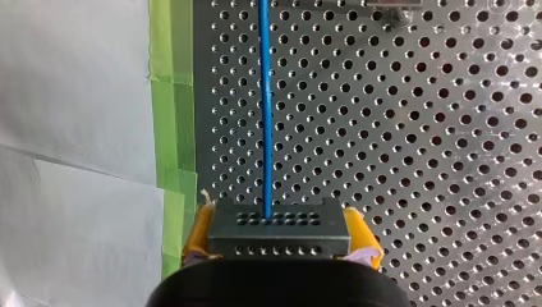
how far is it the spot at (177, 137) to the spot at (410, 210)
A: 0.133 metres
B: 0.248 metres
B: 0.248 metres
How far is the spot at (523, 152) from the spot at (511, 132)?
0.019 metres
Is the distance from the camera to the spot at (511, 132) smaller than the distance from the camera to the spot at (229, 115)?
A: No
B: Yes
B: Yes
Is the spot at (177, 137) less than 0.2 metres out from the lens?
A: Yes
B: No
B: No
Which is closer to the camera if you compare the spot at (410, 210) and the spot at (108, 215)?
A: the spot at (108, 215)
B: the spot at (410, 210)
B: the spot at (410, 210)
Camera distance of the spot at (523, 152)?
A: 0.312 metres
B: 0.186 metres
C: 0.523 metres
A: 0.312 metres
What distance is the spot at (421, 15) from the camera at?
A: 0.177 metres
B: 0.101 metres
C: 0.312 metres
C: 0.312 metres
Say how far the spot at (421, 15) is from the spot at (108, 215).
A: 0.718 metres
B: 0.409 metres
B: 0.409 metres
